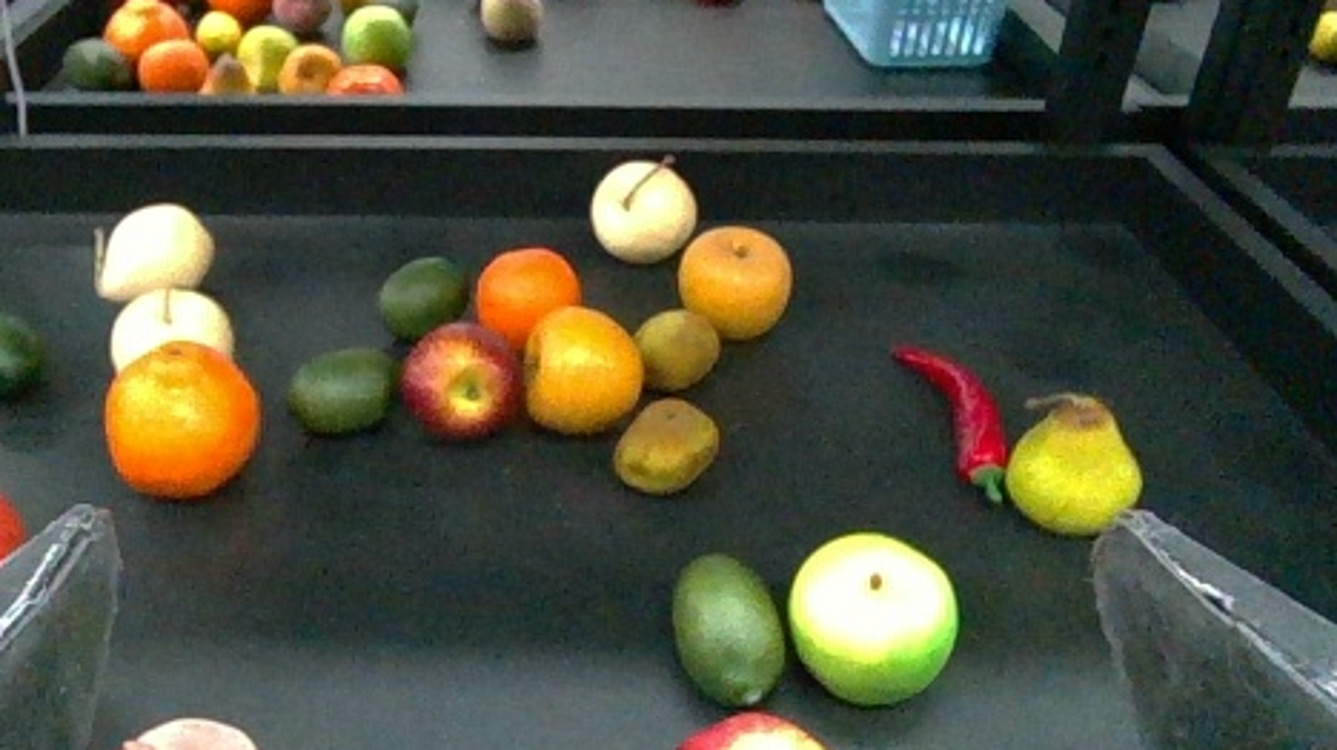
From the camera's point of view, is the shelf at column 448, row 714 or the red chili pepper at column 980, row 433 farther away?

red chili pepper

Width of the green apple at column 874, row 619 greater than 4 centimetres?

yes

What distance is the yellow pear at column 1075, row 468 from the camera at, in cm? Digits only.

68.0

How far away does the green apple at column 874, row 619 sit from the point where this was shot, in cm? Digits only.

57.1

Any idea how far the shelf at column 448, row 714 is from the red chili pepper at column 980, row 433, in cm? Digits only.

40.3

